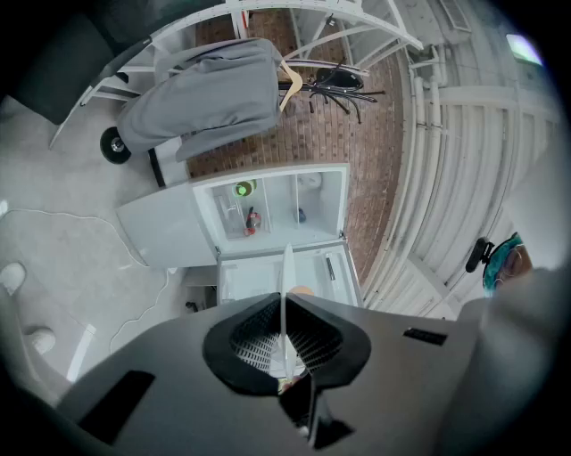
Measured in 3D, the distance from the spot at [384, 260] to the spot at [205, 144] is 251.0 centimeters.
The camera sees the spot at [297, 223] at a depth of 102.2 centimeters.
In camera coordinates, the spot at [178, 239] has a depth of 68.4 centimeters.
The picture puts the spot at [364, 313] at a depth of 6.2 centimeters.
